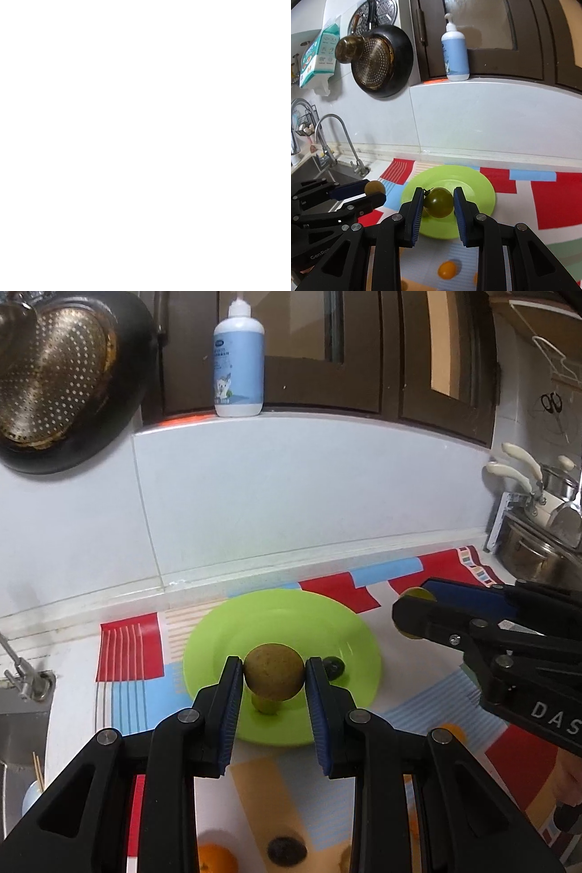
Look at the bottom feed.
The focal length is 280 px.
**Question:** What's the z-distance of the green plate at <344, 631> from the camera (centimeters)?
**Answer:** Approx. 32.7cm

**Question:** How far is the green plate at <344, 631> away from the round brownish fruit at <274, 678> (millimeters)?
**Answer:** Approx. 231mm

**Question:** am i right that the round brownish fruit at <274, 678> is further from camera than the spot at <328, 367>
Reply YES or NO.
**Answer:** NO

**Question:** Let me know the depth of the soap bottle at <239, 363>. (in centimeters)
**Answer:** Approx. 22.8cm

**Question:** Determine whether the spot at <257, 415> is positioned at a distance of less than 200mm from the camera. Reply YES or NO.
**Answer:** NO

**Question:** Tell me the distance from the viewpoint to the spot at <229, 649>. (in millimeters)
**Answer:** Approx. 305mm

